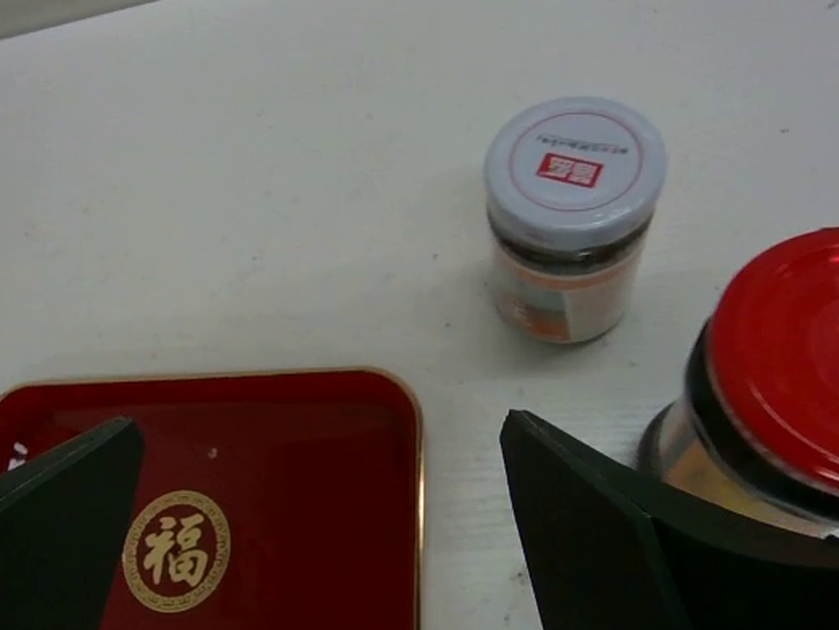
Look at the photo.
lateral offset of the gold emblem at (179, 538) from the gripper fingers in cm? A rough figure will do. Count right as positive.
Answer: -7
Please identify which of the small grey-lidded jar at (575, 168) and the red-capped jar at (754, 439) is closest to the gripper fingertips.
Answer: red-capped jar
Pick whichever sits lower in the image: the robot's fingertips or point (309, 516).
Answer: point (309, 516)
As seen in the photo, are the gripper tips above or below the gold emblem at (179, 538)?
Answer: above
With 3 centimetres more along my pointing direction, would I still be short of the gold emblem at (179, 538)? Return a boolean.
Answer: true
